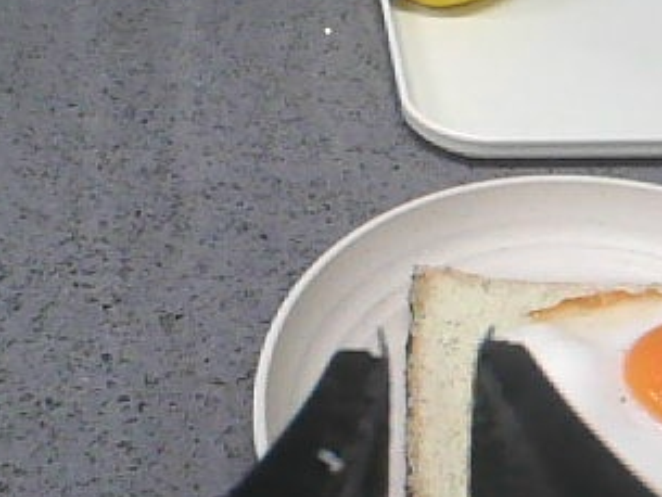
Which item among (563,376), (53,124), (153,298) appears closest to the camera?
(563,376)

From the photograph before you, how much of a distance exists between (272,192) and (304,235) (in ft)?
0.092

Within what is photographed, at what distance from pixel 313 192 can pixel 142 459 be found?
0.428 ft

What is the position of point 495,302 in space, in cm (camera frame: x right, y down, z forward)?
(5.0, 1.6, 31.9)

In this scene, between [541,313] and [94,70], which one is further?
[94,70]

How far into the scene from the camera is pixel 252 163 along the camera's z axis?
1.335ft

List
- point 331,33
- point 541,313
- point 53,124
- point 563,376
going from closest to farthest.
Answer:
point 563,376
point 541,313
point 53,124
point 331,33

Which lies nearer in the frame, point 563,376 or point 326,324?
point 563,376

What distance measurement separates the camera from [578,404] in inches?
10.98

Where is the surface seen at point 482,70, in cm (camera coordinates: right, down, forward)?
(6.7, -7.8, 46.0)

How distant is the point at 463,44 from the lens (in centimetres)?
47.8

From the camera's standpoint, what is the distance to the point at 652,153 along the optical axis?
15.98 inches

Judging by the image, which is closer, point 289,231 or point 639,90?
point 289,231

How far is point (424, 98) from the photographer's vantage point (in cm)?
43.9

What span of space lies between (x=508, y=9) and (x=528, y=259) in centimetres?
19.8

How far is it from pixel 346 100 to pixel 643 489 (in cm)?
36.9

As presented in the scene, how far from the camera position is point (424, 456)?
0.276m

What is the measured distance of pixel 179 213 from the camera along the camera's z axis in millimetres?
381

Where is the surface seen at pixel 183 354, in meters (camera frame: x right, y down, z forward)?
(-0.044, 0.031, 0.328)

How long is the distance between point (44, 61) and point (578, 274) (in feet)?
0.817

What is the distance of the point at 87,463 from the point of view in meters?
0.296

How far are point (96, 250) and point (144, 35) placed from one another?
0.504 feet

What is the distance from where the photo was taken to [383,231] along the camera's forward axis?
1.102ft
